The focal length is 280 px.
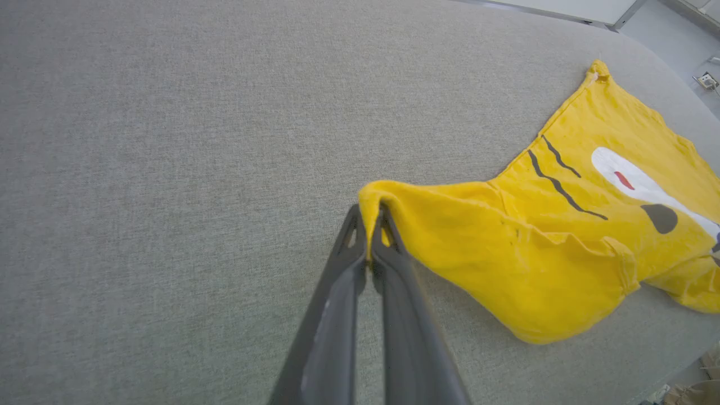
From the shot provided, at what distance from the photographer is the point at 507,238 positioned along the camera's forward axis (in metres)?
0.137

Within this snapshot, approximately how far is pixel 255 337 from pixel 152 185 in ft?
0.353

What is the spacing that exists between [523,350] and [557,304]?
4.5cm

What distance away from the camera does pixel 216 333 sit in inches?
5.53

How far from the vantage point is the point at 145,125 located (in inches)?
6.98

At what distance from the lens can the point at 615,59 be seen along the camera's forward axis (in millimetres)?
405

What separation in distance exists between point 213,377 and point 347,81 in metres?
0.220

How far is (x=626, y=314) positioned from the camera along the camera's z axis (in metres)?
0.209

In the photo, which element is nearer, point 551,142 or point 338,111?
point 338,111

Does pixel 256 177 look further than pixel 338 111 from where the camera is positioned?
No

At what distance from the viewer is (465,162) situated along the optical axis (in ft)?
0.727

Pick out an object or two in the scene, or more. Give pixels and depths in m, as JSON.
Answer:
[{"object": "shirt", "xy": [507, 252], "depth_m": 0.138}]

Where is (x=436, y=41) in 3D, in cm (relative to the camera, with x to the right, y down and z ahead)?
(8.6, -16.2, 29.5)

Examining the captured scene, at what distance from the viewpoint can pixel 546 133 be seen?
10.14 inches

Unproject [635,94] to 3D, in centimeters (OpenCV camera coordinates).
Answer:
(38.2, -13.3, 35.9)

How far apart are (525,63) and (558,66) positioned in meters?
0.059

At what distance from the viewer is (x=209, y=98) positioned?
0.641 ft
